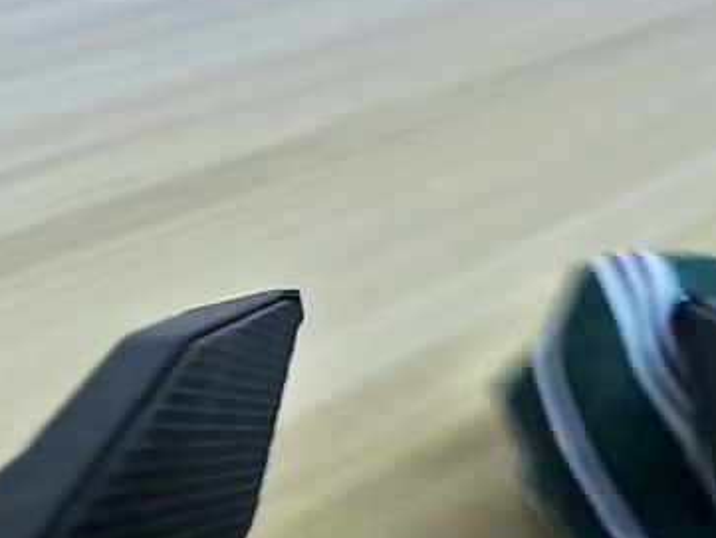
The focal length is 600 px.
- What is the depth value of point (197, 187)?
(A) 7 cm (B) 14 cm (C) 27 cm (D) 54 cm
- (C) 27 cm
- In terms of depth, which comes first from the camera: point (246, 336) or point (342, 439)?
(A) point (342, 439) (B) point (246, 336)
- (B) point (246, 336)
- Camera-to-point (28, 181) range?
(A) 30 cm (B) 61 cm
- (A) 30 cm
